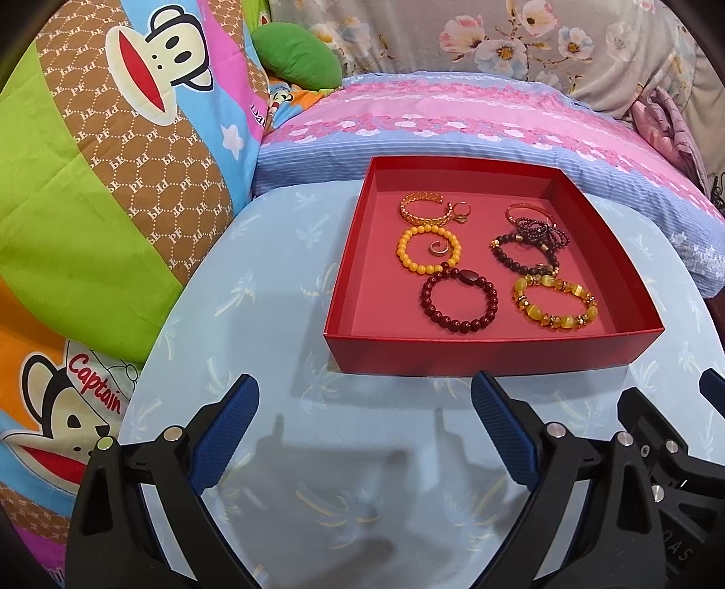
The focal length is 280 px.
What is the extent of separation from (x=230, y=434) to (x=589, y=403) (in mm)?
215

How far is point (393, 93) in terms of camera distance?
2.021ft

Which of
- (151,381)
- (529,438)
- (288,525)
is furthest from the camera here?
(151,381)

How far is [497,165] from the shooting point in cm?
27.6

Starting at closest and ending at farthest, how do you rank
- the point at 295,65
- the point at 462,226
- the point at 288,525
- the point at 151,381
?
the point at 288,525 < the point at 151,381 < the point at 462,226 < the point at 295,65

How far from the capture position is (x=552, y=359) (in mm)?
142

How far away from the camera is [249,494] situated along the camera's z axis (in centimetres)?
13.4

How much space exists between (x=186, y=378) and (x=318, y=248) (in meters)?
0.178

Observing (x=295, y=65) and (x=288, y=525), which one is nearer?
(x=288, y=525)

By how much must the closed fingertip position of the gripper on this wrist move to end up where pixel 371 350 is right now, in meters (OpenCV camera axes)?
(0.005, -0.003, 0.022)

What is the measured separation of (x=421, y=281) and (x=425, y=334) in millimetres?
52

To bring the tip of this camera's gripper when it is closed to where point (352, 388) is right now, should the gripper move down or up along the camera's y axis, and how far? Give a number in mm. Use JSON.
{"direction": "down", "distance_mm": 28}

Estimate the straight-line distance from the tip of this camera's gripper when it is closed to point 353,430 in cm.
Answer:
5.8

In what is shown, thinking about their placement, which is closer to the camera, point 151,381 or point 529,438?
point 529,438

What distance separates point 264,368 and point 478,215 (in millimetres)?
260

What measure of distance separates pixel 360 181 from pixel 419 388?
0.968 ft

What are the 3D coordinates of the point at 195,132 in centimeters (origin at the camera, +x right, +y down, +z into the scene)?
(-21.3, -20.5, 26.3)

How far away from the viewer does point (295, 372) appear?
190 mm

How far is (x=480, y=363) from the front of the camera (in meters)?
0.152

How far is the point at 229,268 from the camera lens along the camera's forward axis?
27.5 cm

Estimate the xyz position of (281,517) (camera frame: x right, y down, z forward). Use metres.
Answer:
(-0.050, 0.136, 0.124)

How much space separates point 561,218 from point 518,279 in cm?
13.7

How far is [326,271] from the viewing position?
25.3 centimetres

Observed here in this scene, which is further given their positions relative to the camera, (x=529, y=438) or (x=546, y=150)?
(x=546, y=150)

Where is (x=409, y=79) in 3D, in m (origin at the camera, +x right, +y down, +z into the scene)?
(0.162, -0.742, 0.741)

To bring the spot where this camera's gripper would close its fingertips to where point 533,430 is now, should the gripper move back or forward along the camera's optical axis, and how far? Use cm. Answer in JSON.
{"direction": "back", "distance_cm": 6.7}

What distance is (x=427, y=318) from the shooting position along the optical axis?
0.673ft
